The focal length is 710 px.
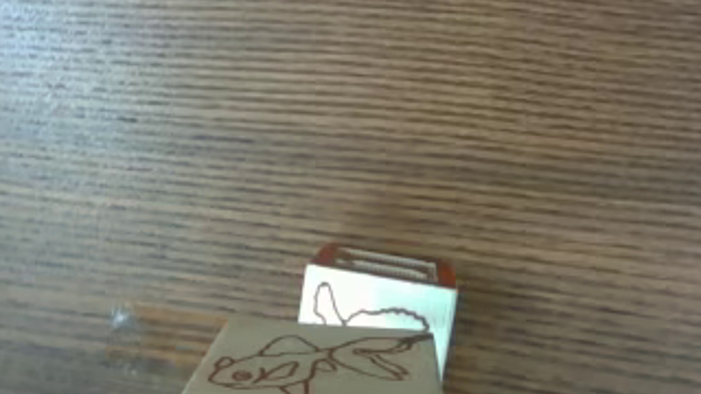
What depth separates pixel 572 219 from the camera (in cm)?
16.2

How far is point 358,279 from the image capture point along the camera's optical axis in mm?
137

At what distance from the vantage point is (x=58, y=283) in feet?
0.580

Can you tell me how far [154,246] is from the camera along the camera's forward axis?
17.3 centimetres

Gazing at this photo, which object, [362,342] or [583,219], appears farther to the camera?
[583,219]

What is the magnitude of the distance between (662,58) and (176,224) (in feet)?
0.381

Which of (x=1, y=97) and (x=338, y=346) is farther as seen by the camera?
(x=1, y=97)

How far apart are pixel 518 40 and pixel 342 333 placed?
3.38 inches

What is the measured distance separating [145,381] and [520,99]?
11.4cm

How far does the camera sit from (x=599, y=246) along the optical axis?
162 millimetres

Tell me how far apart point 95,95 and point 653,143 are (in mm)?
129

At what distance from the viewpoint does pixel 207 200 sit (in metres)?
0.171

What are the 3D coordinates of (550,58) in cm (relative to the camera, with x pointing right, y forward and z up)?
(4.3, 16.0, 3.0)

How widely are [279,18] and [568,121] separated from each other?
69mm

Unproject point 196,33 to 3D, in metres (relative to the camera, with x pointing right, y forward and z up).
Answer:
(-0.037, 0.168, 0.038)

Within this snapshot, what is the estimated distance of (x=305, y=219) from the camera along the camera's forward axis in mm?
169

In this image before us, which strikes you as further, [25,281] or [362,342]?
[25,281]

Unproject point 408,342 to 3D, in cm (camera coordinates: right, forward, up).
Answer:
(0.8, 10.4, -2.1)

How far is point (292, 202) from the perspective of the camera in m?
0.169

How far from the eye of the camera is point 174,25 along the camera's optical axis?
16.9 centimetres

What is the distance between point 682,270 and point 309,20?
0.100 meters
